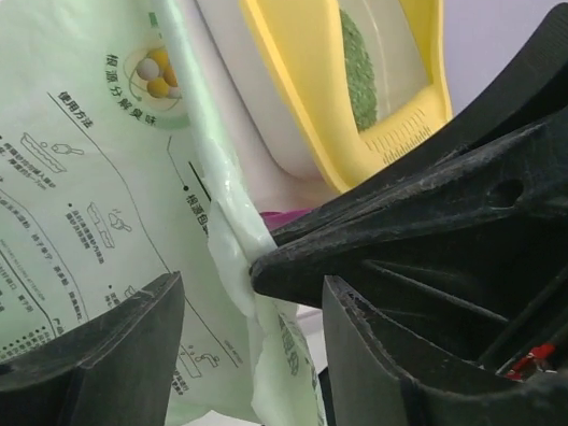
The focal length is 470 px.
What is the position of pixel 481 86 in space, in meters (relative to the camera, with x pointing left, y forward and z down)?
(-0.318, 0.769, -0.204)

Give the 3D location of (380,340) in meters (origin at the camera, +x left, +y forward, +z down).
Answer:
(-0.019, 0.090, 0.025)

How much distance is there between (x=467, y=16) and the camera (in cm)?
74.6

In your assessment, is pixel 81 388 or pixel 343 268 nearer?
pixel 81 388

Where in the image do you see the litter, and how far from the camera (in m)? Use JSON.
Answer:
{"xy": [357, 53], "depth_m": 0.615}

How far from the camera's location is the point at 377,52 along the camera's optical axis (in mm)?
634

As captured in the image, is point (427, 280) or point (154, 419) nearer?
point (154, 419)

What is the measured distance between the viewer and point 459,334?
0.513 ft

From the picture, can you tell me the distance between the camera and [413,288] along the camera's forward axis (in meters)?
0.149

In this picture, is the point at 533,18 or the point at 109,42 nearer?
the point at 109,42

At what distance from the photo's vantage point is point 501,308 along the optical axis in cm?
14.6

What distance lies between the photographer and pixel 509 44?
724mm

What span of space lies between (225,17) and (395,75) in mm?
274

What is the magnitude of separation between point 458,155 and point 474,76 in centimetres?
71.0

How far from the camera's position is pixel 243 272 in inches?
6.11

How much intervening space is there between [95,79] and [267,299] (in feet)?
0.381

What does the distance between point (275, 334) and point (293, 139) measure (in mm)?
310

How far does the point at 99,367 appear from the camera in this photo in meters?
0.075
